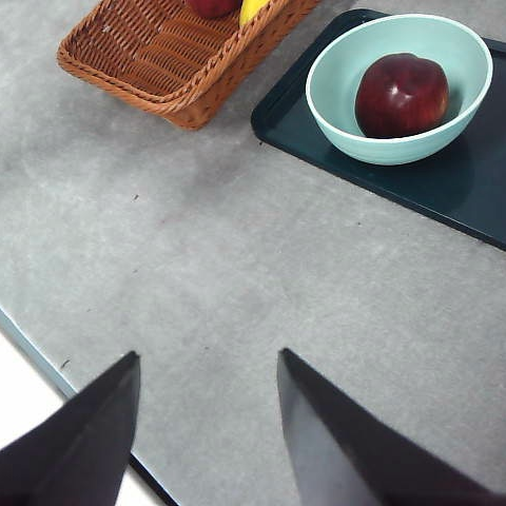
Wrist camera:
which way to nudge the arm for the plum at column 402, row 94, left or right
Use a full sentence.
To line up with the plum at column 402, row 94, the gripper must shift right.

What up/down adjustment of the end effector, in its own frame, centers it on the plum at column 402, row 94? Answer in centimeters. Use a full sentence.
For the arm to point straight at the plum at column 402, row 94, its up/down shift in the end effector's frame is 5.4 cm up.

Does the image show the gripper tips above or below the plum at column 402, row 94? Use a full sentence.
The gripper tips appear below the plum at column 402, row 94 in the image.

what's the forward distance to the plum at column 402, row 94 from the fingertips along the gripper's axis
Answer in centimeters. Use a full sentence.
The approach-axis offset between the TCP and the plum at column 402, row 94 is 23.6 cm.

